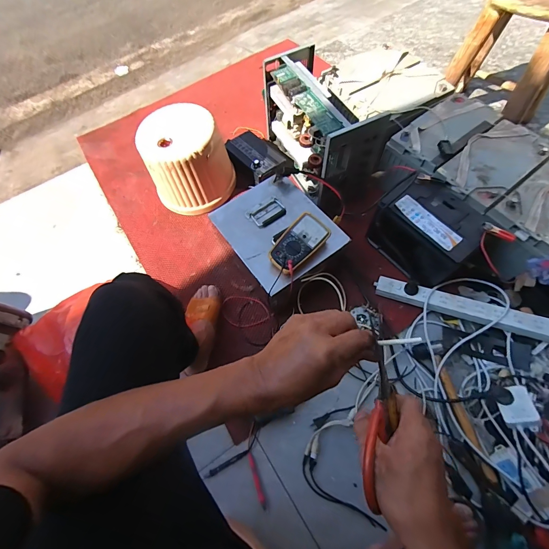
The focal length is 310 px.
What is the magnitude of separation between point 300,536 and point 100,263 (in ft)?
3.06

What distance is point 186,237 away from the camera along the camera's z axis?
3.388 feet

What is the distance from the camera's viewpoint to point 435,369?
2.737 ft

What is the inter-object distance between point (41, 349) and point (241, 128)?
100.6 centimetres

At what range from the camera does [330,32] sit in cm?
152.7

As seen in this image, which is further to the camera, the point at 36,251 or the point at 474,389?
the point at 36,251

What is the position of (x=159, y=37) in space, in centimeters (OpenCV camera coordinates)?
(-64.5, -133.2, 162.9)

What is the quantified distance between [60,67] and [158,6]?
28.21 inches

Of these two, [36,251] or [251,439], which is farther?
[36,251]

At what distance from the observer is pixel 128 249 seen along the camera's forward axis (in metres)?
1.03

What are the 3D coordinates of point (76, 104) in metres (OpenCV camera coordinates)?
(-0.956, -0.823, 1.410)

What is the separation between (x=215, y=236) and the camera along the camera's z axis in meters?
1.03

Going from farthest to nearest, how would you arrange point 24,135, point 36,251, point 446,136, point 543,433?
point 24,135 > point 36,251 > point 446,136 > point 543,433

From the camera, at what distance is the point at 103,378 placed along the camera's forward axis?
44.0 centimetres

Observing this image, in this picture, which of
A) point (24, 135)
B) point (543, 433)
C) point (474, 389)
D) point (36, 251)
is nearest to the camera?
point (543, 433)

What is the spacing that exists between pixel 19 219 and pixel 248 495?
1160mm

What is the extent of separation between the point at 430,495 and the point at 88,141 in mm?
1514

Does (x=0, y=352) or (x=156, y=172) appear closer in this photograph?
(x=0, y=352)

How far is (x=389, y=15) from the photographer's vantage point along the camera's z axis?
5.047 feet

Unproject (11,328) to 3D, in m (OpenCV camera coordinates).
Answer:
(-0.684, 0.138, 0.786)

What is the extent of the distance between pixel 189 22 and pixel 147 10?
0.896 feet

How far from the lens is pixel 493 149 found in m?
0.88

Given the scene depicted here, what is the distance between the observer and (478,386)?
0.82 m
